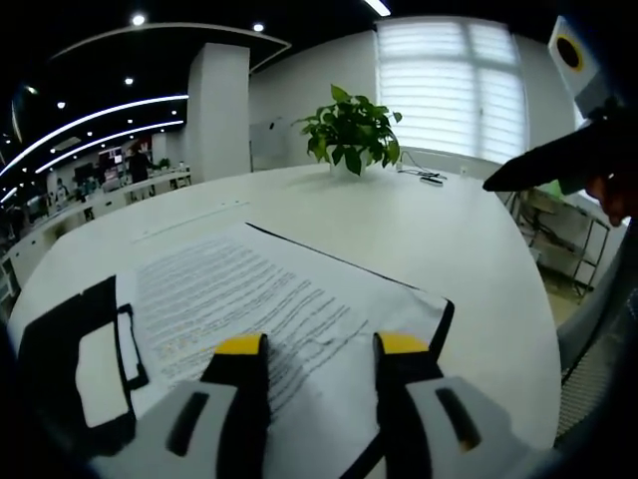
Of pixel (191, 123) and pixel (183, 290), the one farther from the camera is pixel (191, 123).
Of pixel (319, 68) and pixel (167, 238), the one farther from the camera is pixel (319, 68).
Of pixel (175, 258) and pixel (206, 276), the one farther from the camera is pixel (175, 258).
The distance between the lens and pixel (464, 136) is 158.9 centimeters.
